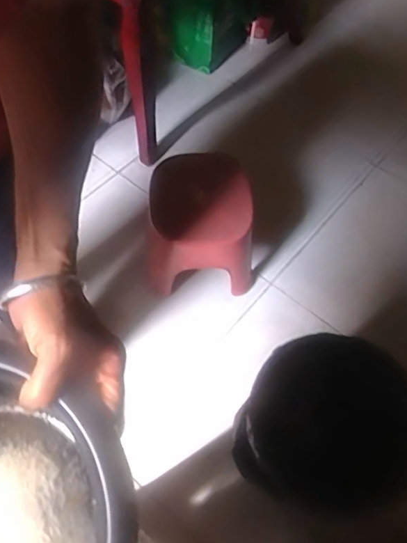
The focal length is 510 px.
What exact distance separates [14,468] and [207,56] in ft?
4.115

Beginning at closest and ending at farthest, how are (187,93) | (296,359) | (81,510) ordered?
1. (81,510)
2. (296,359)
3. (187,93)

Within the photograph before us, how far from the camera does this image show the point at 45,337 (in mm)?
341

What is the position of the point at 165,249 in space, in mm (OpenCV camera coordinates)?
(-77, -47, 1018)

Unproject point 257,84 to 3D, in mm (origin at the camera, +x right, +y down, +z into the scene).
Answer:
(161, -560, 1471)

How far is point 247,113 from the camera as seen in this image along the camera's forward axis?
149.3 cm

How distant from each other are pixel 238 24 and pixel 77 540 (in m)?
1.306

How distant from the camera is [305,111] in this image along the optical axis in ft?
4.518

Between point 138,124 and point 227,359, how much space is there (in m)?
0.608

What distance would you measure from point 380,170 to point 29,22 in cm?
118.5

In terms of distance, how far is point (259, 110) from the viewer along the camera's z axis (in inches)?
57.92

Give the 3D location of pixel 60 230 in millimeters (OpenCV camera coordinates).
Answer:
(-105, -31, 370)

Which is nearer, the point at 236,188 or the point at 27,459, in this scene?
the point at 27,459

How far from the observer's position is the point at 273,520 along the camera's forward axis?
92.7cm

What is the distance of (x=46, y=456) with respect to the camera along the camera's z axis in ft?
1.460

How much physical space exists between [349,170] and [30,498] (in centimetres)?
112.3

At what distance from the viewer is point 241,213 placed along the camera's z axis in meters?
0.961

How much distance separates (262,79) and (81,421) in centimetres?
133.5

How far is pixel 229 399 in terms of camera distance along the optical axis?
3.589ft

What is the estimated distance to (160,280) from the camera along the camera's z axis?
108.1 centimetres

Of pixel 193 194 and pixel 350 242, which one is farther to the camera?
pixel 350 242

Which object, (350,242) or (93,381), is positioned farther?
(350,242)

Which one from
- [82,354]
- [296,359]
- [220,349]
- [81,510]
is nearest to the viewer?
[82,354]
